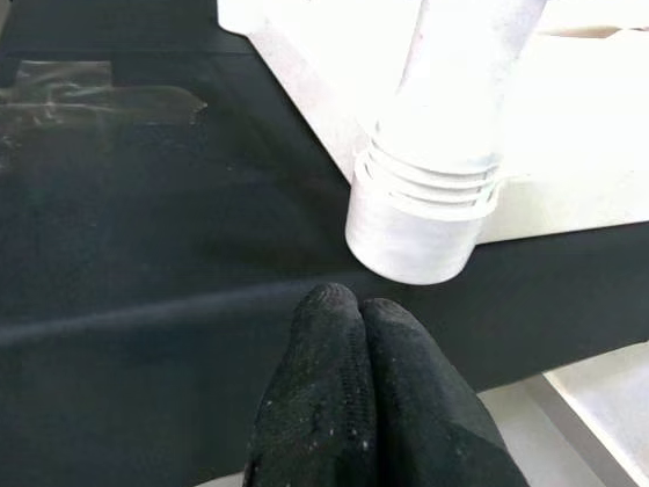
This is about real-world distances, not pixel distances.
Q1. Distance between the spot at 544,288 and the spot at 621,233 please
A1. The distance of the spot at 544,288 from the spot at 621,233 is about 2.4 inches.

Q2. In terms of distance from the camera, by what margin does the spot at 544,288 exceed the spot at 443,6?
A2. From the viewpoint, the spot at 544,288 is farther than the spot at 443,6 by approximately 5.4 inches.

Q3. Could you work out the distance between the spot at 443,6 and the spot at 197,203?
A3. distance from the spot at 443,6 to the spot at 197,203 is roughly 6.2 inches

Q4. Checking: how far is the spot at 175,99 from my camera right now?
A4. The camera sees the spot at 175,99 at a depth of 13.3 inches.

Q5. Depth to the spot at 467,118, please.
A5. Along the camera's viewing axis, the spot at 467,118 is 6.3 inches out.

Q6. How far apart, point to point, are the spot at 467,118 and the spot at 175,99?
A6. From the spot at 467,118 to the spot at 175,99 it is 9.6 inches.

Q7. What's the camera's distance to the spot at 277,235?
A7. The spot at 277,235 lies at roughly 9.4 inches from the camera.

Q8. From this vantage point, how far off is the spot at 197,203?
A8. The camera sees the spot at 197,203 at a depth of 9.8 inches.

